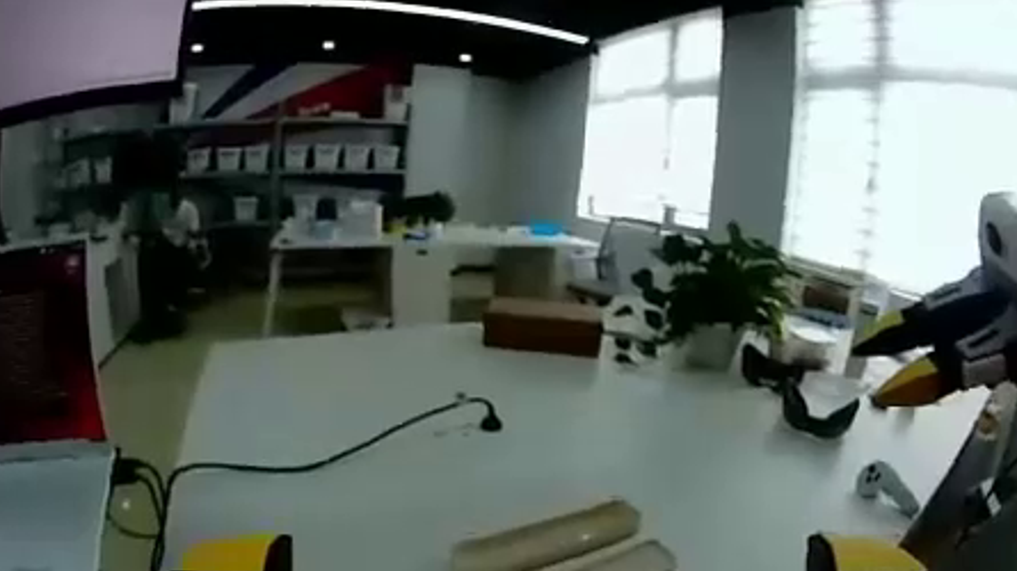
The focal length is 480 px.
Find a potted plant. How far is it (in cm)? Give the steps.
Position in the image: (725, 291)
Edge pixels: (679, 235), (741, 334)
Span in the image = √((741 - 679)² + (334 - 235)²) = 117 px
Real span ≈ 29.4 cm
Distance = focal length × real span / span in the image = 480 × 29.4 / 117 = 120.6 cm
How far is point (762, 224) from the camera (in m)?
2.954
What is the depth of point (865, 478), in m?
0.657
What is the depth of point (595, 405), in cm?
94.2
